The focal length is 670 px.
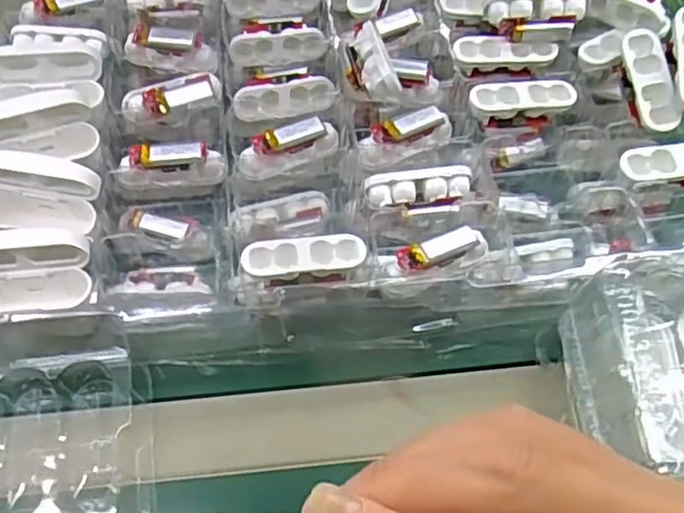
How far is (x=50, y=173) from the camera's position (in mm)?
345

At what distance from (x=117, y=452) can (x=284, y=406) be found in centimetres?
8.9

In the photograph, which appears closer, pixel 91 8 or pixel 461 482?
pixel 461 482

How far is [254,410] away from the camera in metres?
0.356

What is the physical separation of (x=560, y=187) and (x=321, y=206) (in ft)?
0.483

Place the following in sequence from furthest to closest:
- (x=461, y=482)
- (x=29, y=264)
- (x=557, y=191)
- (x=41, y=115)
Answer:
(x=557, y=191) → (x=41, y=115) → (x=29, y=264) → (x=461, y=482)

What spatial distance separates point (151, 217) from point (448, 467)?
28.1 cm

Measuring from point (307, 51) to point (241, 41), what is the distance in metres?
0.044

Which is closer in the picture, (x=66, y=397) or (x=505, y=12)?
(x=66, y=397)

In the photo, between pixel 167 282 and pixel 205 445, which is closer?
pixel 205 445

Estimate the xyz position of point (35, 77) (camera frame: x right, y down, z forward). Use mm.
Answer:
(-183, -107, 390)

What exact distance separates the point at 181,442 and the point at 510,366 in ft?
0.601

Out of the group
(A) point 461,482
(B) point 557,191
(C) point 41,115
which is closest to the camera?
(A) point 461,482

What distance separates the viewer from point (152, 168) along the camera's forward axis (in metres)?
0.375

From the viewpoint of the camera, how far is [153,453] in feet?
1.122

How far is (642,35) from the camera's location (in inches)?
15.96

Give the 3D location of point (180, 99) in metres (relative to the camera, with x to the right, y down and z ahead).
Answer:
(-0.096, -0.093, 0.393)

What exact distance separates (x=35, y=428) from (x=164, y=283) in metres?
0.103

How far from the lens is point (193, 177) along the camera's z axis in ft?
1.275

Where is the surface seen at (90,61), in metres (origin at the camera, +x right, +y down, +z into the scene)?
(-0.152, -0.118, 0.396)

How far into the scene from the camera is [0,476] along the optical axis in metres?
0.328

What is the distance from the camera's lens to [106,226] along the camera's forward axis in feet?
1.175

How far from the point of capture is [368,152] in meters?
0.398
